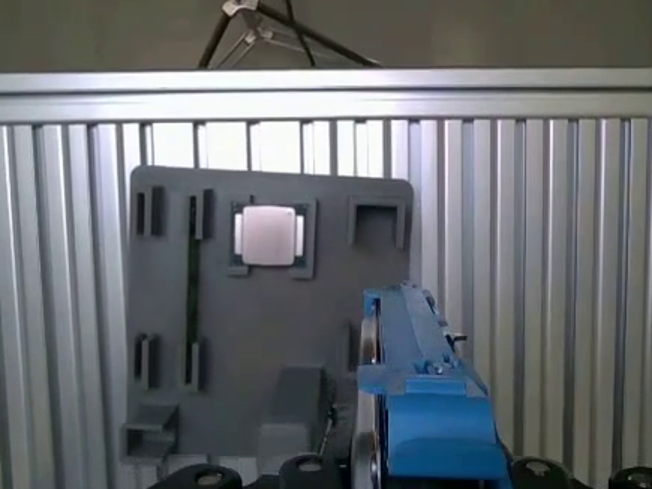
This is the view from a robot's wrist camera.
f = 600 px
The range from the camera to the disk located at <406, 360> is 140 millimeters.
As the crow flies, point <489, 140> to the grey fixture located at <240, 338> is 235 millimeters.
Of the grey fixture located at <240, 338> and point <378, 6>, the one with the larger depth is point <378, 6>.
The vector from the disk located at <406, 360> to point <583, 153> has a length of 356 millimeters.
